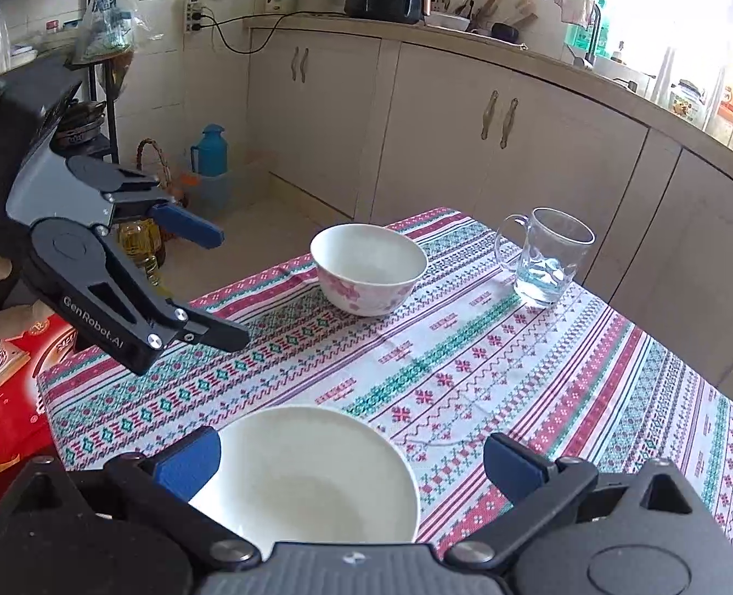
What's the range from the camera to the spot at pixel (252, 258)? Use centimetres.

139.0 cm

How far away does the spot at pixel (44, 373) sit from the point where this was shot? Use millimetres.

273 mm

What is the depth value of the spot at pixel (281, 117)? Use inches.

61.2 in

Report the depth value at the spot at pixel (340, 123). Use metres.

1.350 m

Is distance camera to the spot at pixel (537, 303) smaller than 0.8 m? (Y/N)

Y

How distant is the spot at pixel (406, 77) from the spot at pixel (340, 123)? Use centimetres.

33.6 cm

